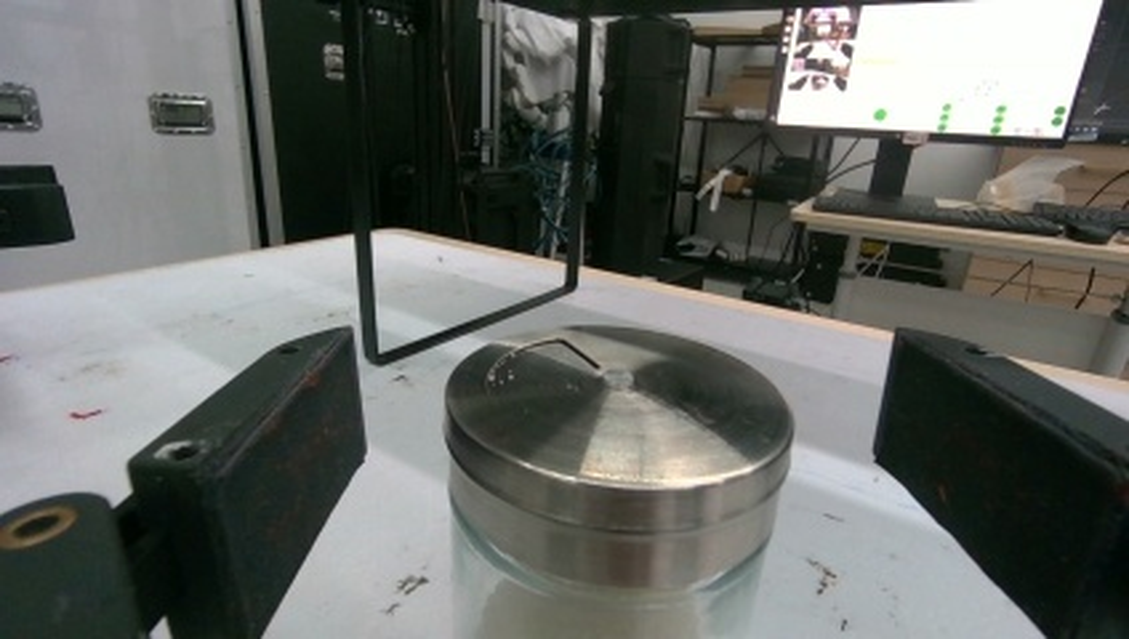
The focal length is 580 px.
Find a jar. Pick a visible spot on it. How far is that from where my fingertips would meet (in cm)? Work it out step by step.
Where the fingertips would meet: pixel (610, 351), depth ≈ 11.2 cm
Jar: pixel (613, 467), depth ≈ 6.5 cm
Forward = object depth - fingertip depth = 6.5 - 11.2 = -4.7 cm
Right of the fingertips ≈ -0.3 cm
Down from the fingertips ≈ 1.0 cm
Straight-line distance = sqrt(forward^2 + right^2 + down^2) = sqrt((-4.7)^2 + (-0.3)^2 + 1.0^2) = 4.8 cm
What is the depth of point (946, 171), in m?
2.669
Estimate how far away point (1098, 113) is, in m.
1.190
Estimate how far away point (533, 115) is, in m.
2.654
